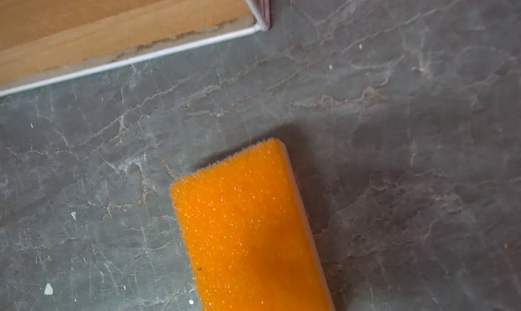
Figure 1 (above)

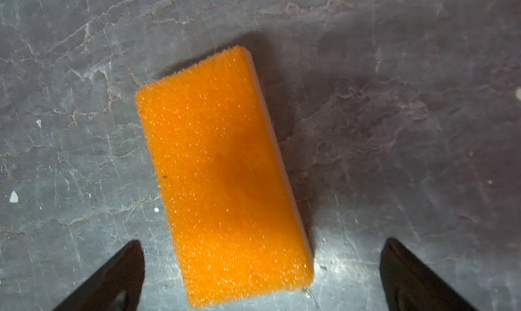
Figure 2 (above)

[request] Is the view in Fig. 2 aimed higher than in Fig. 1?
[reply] No.
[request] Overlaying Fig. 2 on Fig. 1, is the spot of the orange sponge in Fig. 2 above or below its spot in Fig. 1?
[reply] Above.
